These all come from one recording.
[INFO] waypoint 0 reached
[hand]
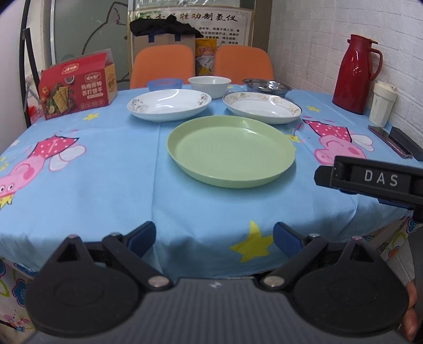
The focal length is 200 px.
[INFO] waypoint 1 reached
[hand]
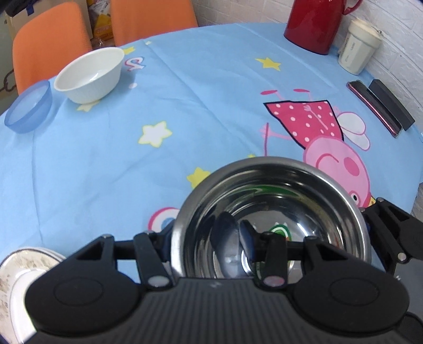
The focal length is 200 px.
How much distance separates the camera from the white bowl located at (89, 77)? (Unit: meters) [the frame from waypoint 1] around 0.248 m
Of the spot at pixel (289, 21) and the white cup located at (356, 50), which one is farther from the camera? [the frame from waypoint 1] the spot at pixel (289, 21)
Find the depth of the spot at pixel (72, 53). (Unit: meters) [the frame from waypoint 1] around 0.477 m
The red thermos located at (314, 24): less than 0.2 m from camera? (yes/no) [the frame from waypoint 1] no
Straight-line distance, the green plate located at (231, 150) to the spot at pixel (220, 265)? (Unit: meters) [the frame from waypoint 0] around 0.163 m
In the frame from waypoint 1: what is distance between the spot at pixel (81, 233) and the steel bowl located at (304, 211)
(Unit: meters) around 0.206 m
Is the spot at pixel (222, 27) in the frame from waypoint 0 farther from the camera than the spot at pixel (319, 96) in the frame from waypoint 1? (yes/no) yes
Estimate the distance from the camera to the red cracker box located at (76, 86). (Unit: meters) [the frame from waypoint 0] around 0.393 m
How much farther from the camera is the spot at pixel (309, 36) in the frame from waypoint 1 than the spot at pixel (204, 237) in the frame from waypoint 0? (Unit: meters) 0.189 m
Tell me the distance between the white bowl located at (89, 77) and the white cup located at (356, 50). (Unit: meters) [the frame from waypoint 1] around 0.574 m
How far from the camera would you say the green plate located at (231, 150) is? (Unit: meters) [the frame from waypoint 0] around 0.289 m
